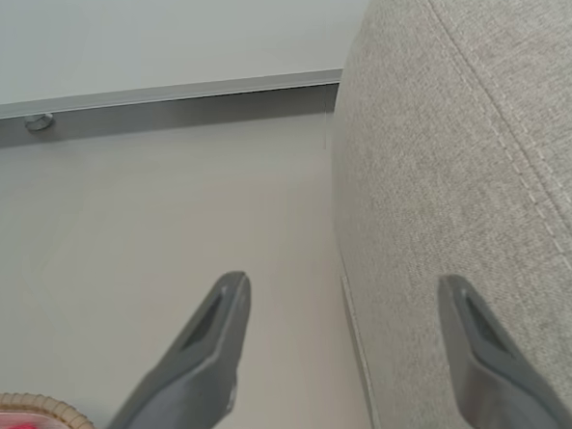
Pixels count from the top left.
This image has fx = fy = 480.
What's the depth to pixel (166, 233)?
Around 566 mm

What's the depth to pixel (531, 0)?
Around 188 mm

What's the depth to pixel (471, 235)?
Around 161 mm

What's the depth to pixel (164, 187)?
Around 615 mm

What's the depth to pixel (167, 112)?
Around 716 mm

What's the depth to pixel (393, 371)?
Around 215 mm

